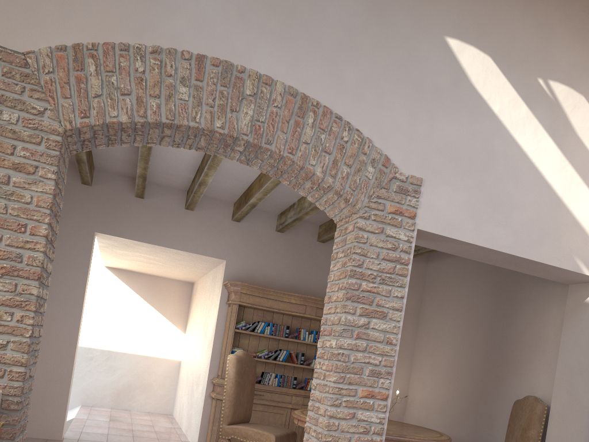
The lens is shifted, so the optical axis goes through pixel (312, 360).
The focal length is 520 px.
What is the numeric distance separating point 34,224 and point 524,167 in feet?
10.9

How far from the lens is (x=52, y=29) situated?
2765mm

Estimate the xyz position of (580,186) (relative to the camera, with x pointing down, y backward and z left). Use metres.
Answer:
(-1.35, -4.05, -2.09)

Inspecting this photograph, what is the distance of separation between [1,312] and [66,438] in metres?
3.27

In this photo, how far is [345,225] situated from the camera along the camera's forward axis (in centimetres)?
362

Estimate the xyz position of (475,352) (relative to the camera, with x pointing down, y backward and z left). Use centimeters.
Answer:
(-9, -575, -181)

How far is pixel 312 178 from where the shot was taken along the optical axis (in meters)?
3.37

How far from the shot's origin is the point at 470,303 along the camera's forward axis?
5966 millimetres

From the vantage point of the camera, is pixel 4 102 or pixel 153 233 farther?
pixel 153 233

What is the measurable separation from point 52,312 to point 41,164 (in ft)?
9.86

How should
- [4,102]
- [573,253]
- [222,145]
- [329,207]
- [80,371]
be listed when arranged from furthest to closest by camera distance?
[80,371], [573,253], [329,207], [222,145], [4,102]

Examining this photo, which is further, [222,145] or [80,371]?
[80,371]

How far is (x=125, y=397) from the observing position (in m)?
8.50

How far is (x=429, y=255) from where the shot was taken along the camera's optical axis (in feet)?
22.8

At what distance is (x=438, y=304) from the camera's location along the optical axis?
659 centimetres

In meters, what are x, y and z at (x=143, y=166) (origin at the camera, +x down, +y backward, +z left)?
(-1.71, -4.60, 1.49)

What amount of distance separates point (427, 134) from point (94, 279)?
20.7 ft

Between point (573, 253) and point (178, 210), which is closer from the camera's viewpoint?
point (573, 253)

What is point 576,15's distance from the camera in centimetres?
396

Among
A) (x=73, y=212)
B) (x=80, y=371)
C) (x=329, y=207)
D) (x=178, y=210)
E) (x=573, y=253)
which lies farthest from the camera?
(x=80, y=371)

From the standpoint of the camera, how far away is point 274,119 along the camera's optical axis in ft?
10.4

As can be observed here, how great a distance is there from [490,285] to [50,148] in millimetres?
4443

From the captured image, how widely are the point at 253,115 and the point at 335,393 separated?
1788 millimetres
